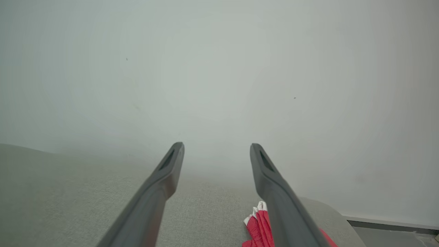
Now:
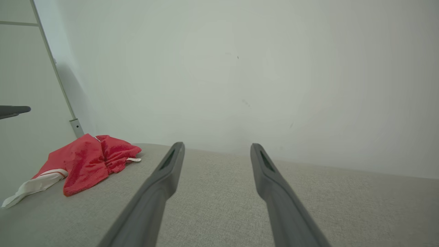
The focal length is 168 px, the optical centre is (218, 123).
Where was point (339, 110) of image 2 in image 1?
[214, 124]
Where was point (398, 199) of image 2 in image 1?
[212, 212]
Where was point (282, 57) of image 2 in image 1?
[169, 69]
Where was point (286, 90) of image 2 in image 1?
[173, 101]
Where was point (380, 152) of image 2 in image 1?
[242, 160]
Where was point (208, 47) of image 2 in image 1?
[94, 40]
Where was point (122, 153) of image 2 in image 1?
out of view
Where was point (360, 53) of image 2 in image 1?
[231, 81]
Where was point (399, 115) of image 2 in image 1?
[255, 134]
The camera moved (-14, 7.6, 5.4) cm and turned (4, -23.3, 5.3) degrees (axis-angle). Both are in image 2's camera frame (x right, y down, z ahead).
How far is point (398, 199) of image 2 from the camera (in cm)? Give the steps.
In image 1: (212, 212)
Lens distortion: too large to triangulate
Depth by eye ≈ 23.9 cm
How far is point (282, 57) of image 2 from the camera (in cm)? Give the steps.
In image 1: (169, 69)
Lens distortion: small
Corrected for the turn = (169, 69) rotated by (-4, 23.3, -5.3) degrees = (235, 85)
Shift in x = 235 - 282 = -47 px
Pixels from centre = 235 - 218 = 17 px
Depth = (focal length * move right - pixels from centre * move ahead) / shift = (168 * (-14) - 17 * 5.4) / (-47) = (-2352 - 91.8) / (-47) = -2443.8 / (-47) = 52.0 cm
